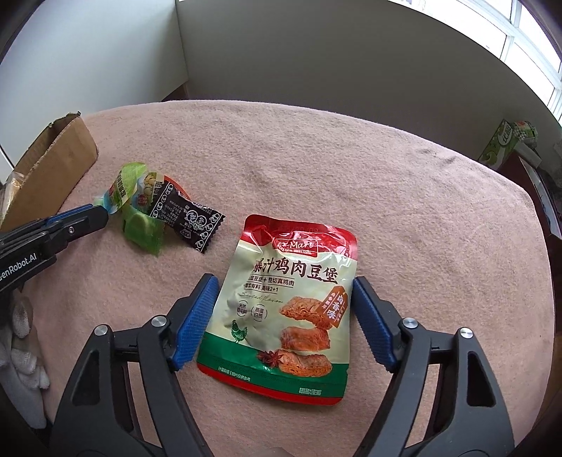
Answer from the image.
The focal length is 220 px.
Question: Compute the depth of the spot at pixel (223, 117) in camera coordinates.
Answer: 20.2 cm

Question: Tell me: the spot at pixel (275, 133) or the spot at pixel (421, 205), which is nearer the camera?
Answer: The spot at pixel (421, 205)

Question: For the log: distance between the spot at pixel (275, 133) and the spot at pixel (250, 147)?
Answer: 2.9 cm

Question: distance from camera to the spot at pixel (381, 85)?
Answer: 48.3 cm

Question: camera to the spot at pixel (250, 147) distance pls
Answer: 17.5 cm

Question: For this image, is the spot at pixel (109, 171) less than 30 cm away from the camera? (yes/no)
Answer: Yes

